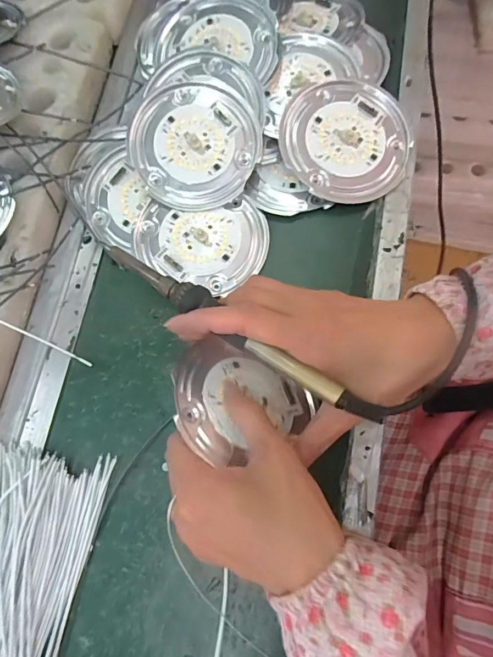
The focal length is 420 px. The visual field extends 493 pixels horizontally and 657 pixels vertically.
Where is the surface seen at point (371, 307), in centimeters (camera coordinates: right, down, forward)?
(7.3, -1.0, 26.1)

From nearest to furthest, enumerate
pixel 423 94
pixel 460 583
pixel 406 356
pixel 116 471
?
pixel 406 356
pixel 116 471
pixel 460 583
pixel 423 94

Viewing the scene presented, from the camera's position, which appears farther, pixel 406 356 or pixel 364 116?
pixel 364 116

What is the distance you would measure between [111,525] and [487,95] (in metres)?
0.904

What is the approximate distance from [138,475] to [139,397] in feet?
0.186

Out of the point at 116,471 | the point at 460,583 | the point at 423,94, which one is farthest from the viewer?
the point at 423,94

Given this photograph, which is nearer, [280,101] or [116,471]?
[116,471]

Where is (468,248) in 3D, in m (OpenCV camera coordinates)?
(0.607, -0.212, 1.245)

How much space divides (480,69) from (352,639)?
0.871 meters

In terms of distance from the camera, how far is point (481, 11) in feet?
2.055

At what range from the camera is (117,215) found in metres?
0.355

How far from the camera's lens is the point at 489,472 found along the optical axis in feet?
1.137

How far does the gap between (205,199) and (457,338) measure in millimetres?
214

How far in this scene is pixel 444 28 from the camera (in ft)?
2.312

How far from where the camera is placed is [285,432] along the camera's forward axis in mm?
275

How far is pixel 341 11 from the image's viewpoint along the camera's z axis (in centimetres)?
42.7

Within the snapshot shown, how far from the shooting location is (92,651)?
9.79 inches

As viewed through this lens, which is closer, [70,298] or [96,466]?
[96,466]

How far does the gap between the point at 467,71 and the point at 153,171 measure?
2.206 ft

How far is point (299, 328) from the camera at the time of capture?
0.234m

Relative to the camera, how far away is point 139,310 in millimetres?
333

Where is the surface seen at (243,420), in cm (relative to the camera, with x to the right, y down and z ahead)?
(-0.3, 5.4, 23.9)

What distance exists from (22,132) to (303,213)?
0.243 metres
